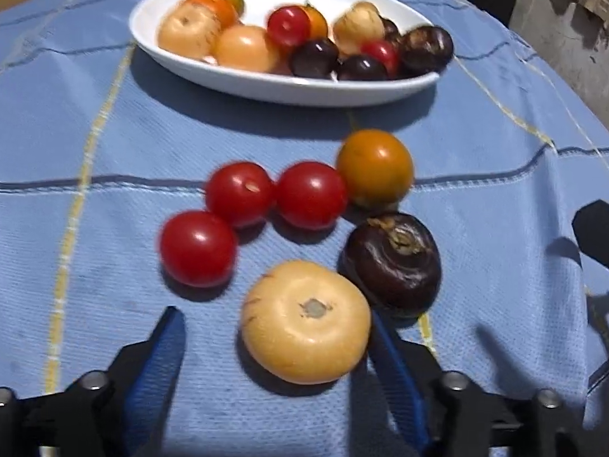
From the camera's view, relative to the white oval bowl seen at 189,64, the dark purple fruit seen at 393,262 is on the right.
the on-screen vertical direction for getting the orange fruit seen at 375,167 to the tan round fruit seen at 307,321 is down
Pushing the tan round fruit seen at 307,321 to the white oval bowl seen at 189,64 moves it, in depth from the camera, farther
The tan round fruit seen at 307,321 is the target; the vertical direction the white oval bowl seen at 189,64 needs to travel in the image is down.
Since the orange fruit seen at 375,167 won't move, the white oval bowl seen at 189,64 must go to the right in the image to meet it.
